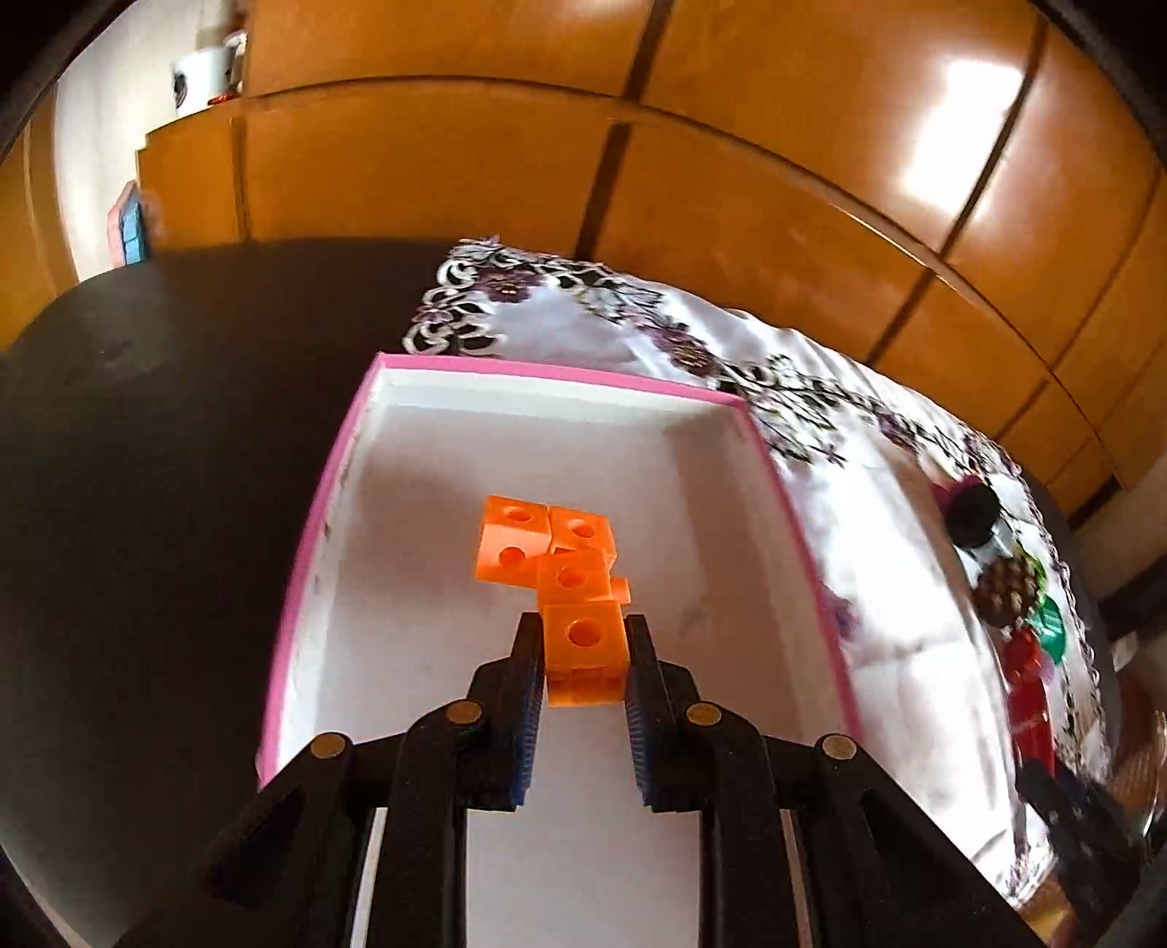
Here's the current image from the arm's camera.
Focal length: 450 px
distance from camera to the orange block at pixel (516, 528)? The orange block at pixel (516, 528) sits about 12.2 cm away.
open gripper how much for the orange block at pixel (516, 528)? Roughly 2.0 cm.
